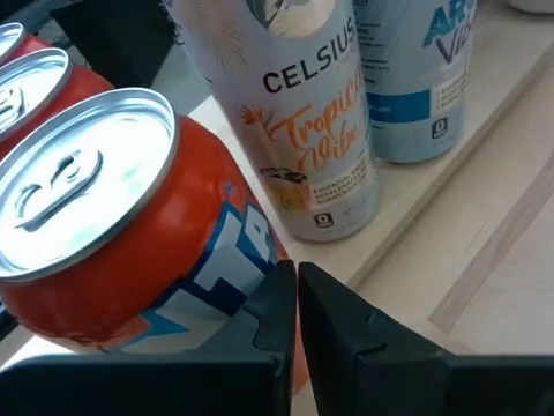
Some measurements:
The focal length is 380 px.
Prompt: Find the depth of pixel (39, 182).
Response: 0.087 m

Prompt: Check which of pixel (357, 69) and pixel (331, 318) is farther from the camera.
Response: pixel (357, 69)

Prompt: For my depth test, please say which of pixel (494, 87) and pixel (459, 116) is the farther object.
Response: pixel (494, 87)

Prompt: depth from camera for pixel (79, 190)
Response: 0.081 m

Prompt: distance from camera to pixel (538, 113)?
Response: 0.254 m

